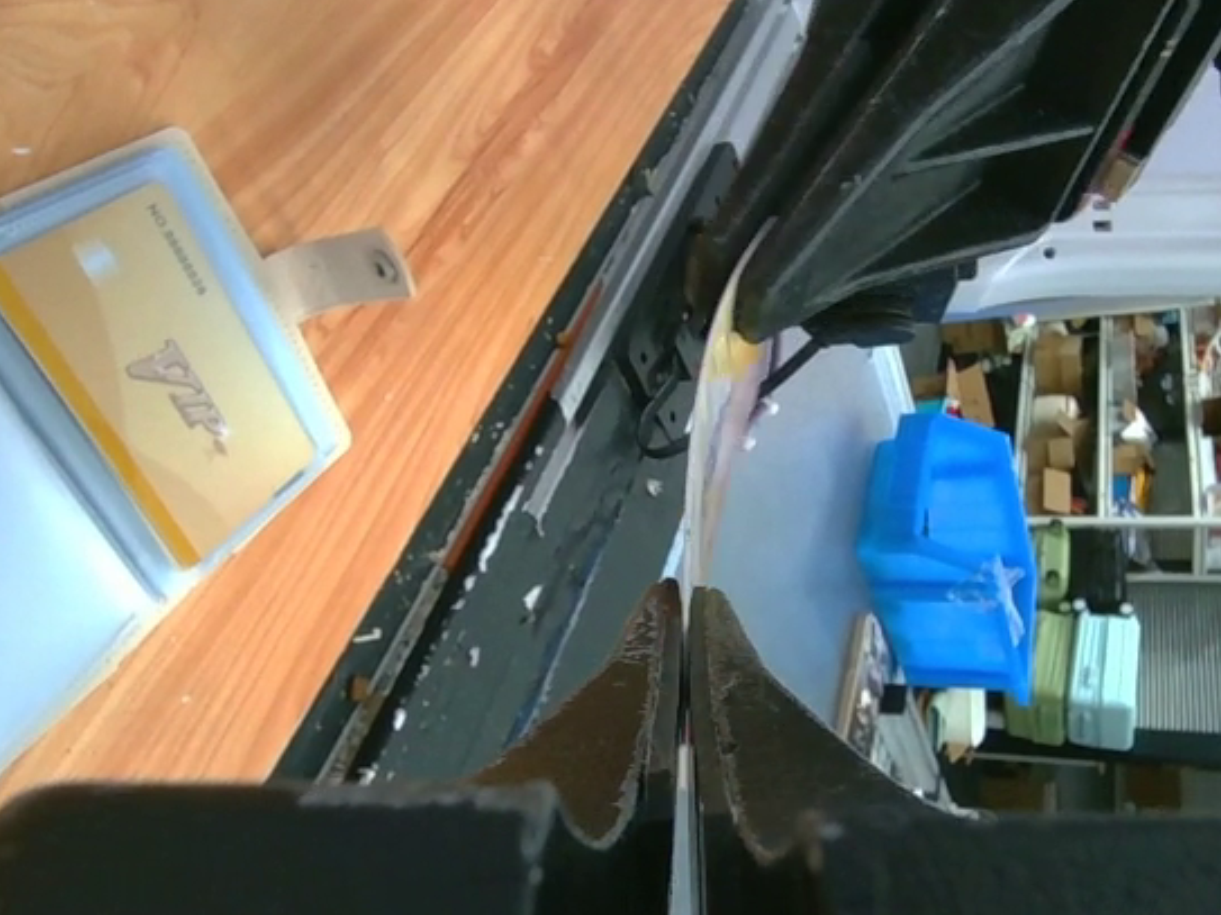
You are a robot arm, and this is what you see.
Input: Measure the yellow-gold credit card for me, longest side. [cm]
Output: About 8.6 cm.
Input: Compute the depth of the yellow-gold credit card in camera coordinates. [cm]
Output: About 23.3 cm.
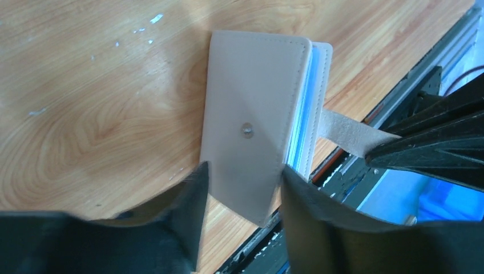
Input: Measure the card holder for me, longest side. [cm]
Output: About 10.8 cm.
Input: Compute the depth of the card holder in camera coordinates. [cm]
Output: About 13.3 cm.
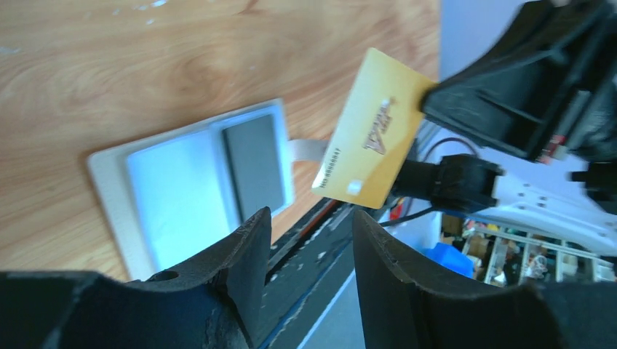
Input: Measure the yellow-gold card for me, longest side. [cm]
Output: About 8.3 cm.
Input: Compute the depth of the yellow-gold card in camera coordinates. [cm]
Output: About 17.7 cm.
